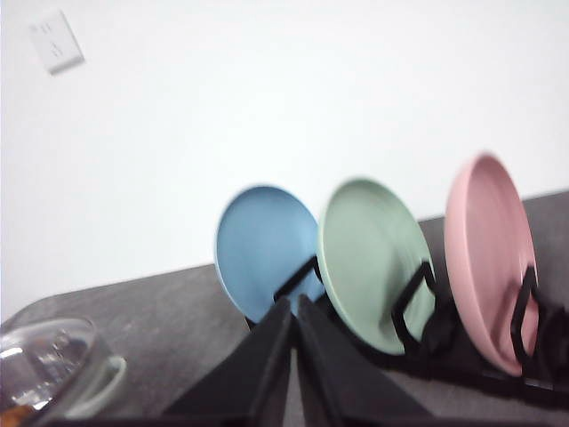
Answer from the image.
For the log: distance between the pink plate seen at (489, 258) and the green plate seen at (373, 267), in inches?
4.9in
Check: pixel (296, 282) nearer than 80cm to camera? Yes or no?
yes
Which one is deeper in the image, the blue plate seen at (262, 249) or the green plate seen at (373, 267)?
the blue plate
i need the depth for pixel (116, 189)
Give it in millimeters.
871mm
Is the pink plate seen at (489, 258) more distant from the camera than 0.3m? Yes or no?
yes
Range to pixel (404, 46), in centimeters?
66.3cm
